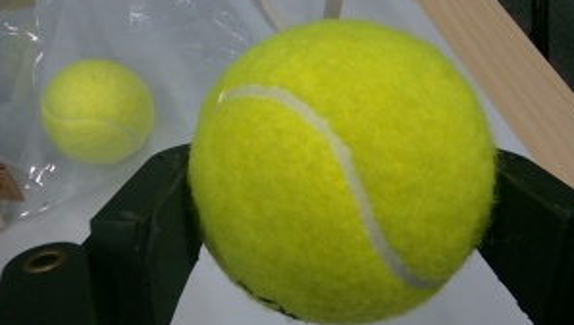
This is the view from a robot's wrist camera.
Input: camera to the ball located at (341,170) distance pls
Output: The ball located at (341,170) sits about 6.5 centimeters away.
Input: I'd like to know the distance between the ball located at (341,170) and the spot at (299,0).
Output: roughly 32.5 centimeters
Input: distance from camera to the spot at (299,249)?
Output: It's about 6.9 centimeters away.
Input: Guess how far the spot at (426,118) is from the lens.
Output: About 6.9 centimeters.
